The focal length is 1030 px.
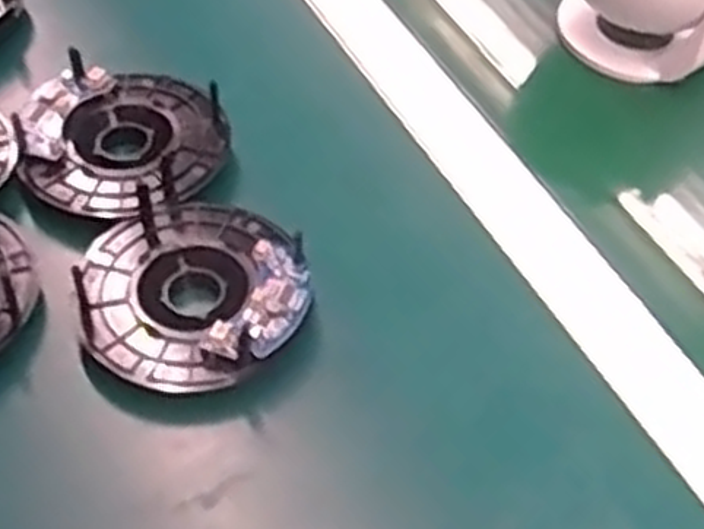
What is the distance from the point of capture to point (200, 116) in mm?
531

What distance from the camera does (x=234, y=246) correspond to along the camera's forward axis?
476 millimetres

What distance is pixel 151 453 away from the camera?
1.388ft

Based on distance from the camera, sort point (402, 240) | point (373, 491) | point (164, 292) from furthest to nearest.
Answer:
point (402, 240) > point (164, 292) > point (373, 491)

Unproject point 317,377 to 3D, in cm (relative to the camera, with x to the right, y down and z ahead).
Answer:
(-1.5, 5.0, 45.7)

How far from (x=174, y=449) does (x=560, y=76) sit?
0.366 meters

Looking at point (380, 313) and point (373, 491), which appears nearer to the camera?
point (373, 491)

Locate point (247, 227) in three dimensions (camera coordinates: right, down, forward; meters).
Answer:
(-0.049, -0.017, 0.484)

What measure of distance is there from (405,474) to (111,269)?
0.525 ft

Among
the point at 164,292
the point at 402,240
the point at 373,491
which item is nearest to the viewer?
the point at 373,491

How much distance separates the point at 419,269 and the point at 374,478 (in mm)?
115

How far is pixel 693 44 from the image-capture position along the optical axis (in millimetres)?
563

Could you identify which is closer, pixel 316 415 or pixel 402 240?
pixel 316 415

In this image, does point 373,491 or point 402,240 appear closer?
point 373,491

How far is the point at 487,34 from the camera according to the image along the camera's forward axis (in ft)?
4.515

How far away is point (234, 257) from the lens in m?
0.471

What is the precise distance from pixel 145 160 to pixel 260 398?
14.0 centimetres

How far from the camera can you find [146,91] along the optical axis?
0.538 metres

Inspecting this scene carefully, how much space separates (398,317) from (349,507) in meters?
0.101

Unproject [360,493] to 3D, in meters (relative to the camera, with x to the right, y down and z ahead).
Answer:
(0.003, 0.093, 0.419)

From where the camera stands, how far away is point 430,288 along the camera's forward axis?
48.9 cm

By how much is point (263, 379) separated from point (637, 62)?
310 mm

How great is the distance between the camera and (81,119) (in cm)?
52.0
